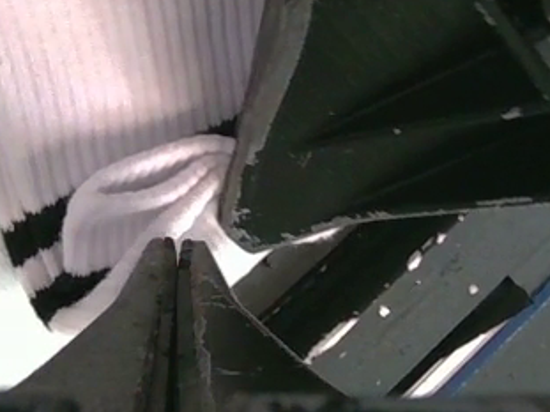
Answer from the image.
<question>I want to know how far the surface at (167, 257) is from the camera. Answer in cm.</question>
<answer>around 13.1 cm</answer>
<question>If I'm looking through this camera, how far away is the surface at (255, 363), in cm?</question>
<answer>around 8.7 cm</answer>
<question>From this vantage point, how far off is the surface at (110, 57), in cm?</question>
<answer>around 14.7 cm</answer>
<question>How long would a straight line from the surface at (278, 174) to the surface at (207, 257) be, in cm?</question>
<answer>around 3.1 cm</answer>
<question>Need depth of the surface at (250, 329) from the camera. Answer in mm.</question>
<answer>around 98 mm</answer>
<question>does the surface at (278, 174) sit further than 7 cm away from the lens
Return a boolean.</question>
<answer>true</answer>
